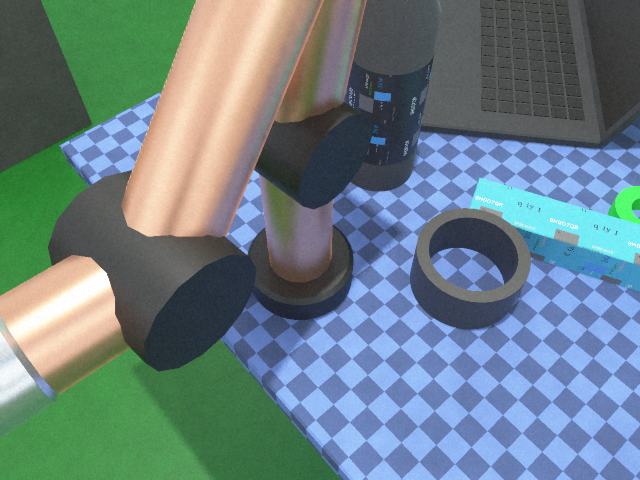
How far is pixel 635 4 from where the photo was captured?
669mm

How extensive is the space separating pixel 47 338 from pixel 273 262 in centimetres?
26.0

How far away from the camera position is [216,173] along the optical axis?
0.287 m

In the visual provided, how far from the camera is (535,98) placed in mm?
687

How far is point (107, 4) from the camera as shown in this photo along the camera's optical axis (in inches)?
83.56

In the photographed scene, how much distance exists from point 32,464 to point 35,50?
0.976m

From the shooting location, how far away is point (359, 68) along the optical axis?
512 millimetres

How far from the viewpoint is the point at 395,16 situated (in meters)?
0.466

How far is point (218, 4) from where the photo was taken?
0.890ft

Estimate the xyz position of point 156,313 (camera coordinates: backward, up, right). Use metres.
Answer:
(-0.272, -0.033, -0.073)

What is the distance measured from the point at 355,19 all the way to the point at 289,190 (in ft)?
0.368

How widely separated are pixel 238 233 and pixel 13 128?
128.9 cm

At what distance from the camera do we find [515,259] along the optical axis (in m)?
0.531

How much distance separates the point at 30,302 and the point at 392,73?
337mm

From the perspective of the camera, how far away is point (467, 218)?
21.59 inches

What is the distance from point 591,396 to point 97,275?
40.7 centimetres

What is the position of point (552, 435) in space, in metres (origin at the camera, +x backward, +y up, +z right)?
(-0.484, -0.154, 0.184)

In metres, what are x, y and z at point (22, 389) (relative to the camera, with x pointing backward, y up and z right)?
(-0.269, -0.066, -0.131)

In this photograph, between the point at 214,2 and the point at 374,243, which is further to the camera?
the point at 374,243

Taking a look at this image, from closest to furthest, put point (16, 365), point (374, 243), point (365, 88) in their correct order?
1. point (16, 365)
2. point (365, 88)
3. point (374, 243)

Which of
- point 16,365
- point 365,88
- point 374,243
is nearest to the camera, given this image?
point 16,365

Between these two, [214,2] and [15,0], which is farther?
[15,0]

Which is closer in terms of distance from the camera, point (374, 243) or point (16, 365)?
point (16, 365)
